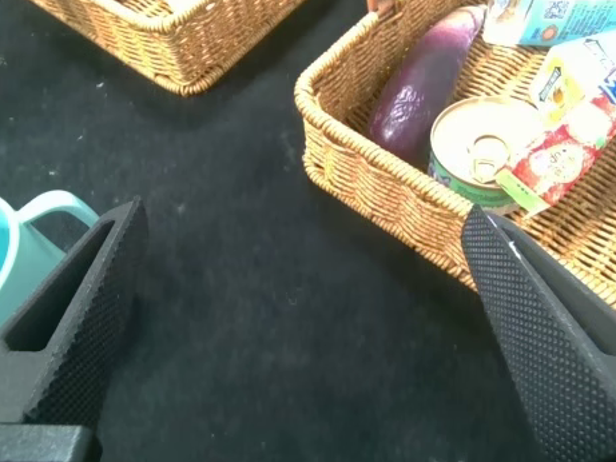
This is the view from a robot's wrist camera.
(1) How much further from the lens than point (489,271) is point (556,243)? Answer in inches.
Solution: Depth difference is 6.0 inches.
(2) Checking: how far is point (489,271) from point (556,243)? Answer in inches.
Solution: About 7.1 inches, straight-line.
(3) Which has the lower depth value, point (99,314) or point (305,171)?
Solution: It looks like point (99,314) is nearer.
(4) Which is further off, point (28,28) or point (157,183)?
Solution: Point (28,28) is further.
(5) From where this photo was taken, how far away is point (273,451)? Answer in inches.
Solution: Maybe 8.8 inches.
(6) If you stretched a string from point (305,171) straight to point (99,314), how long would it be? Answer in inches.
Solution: Best guess: 9.0 inches.
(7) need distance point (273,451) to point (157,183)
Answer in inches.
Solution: It comes to 7.7 inches.
